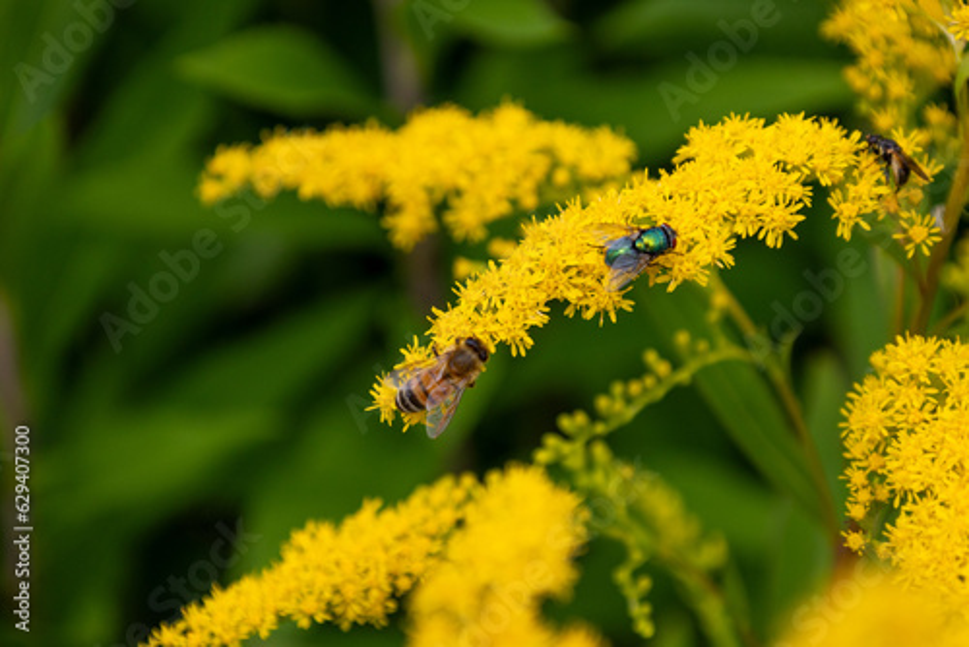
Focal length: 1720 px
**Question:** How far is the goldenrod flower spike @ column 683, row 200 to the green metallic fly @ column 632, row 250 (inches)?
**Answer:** Approximately 0.3 inches

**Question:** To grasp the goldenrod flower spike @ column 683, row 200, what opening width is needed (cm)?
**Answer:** Approximately 1.2 centimeters

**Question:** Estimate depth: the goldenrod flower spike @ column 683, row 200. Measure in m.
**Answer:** Approximately 0.188 meters

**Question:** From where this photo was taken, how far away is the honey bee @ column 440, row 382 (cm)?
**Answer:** Approximately 20.1 centimeters

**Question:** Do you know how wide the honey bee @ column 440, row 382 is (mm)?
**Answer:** Approximately 6 millimeters

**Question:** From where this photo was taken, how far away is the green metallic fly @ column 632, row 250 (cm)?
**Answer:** Approximately 18.9 centimeters

